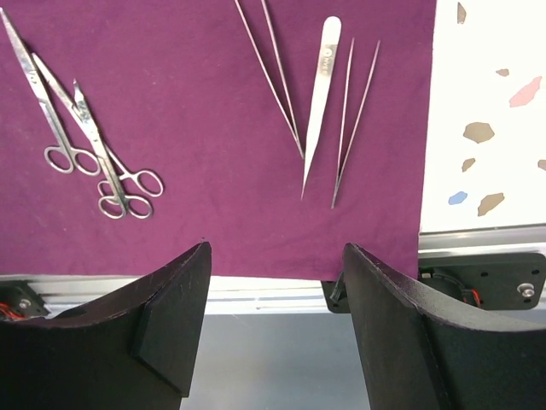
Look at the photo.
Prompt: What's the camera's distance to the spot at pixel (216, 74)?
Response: About 0.236 m.

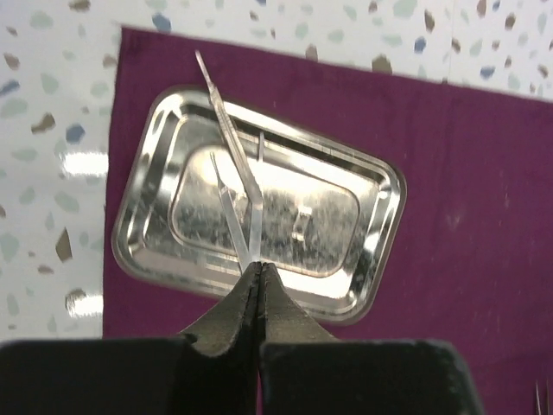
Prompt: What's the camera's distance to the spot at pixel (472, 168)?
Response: About 0.359 m.

